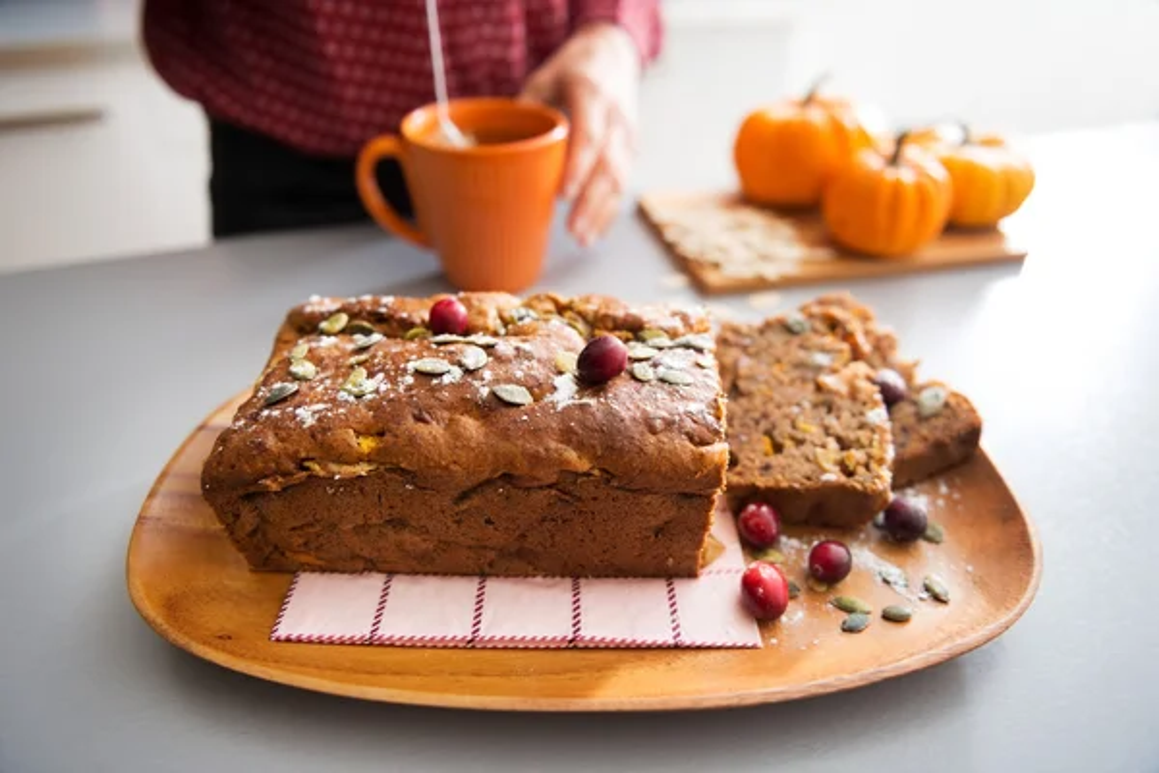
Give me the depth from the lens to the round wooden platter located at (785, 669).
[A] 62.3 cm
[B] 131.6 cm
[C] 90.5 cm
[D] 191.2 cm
[A]
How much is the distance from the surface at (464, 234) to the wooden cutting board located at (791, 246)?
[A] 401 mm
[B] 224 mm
[B]
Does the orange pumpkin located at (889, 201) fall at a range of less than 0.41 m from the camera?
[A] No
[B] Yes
[A]
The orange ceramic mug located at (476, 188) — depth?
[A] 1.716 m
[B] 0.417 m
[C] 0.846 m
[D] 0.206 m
[C]
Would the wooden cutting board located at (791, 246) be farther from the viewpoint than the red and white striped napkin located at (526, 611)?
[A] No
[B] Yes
[B]
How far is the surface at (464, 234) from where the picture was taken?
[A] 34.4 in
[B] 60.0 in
[A]
